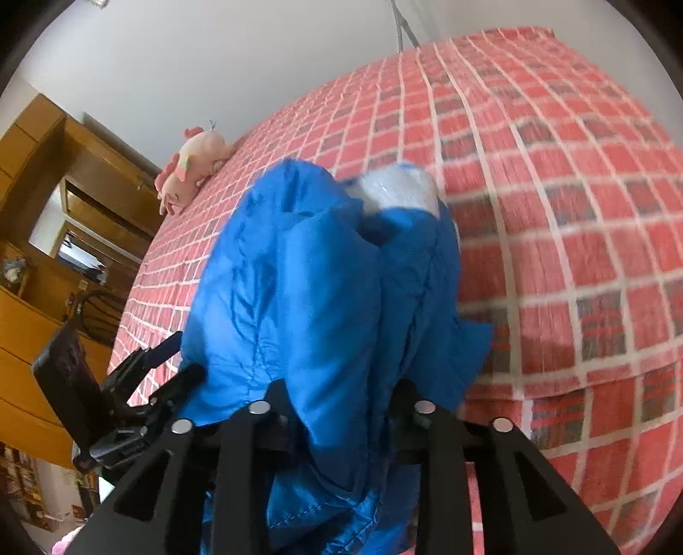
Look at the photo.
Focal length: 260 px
> In this picture, how far from the camera is pixel (210, 430)? [centimeters]
6.9 cm
> Distance of pixel (211, 365) from the lens? [centimeters]
17.2 cm
> Estimate the camera's range to pixel (156, 386). [centimeters]
37.1 cm
> Distance between pixel (322, 314) and pixel (156, 386) please
[centimeters]
47.4 cm
> Checking: how far is pixel (518, 252) from my camera right now? [centimeters]
15.8 cm
> Depth of pixel (322, 314) from the viewer? [centimeters]
8.3 cm
> Where along the depth axis is pixel (375, 142), counting from the camera? [centimeters]
30.4 cm
> Please give distance of pixel (375, 142) from pixel (518, 252). [centimeters]
23.7 cm
